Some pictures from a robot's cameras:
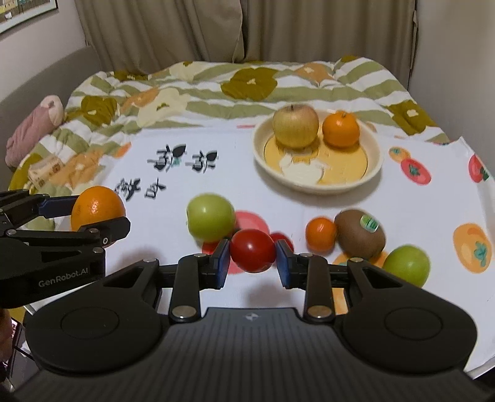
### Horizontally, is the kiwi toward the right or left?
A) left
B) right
B)

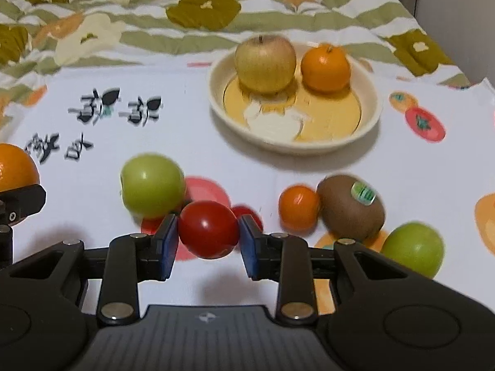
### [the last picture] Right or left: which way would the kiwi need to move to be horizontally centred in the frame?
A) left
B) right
A)

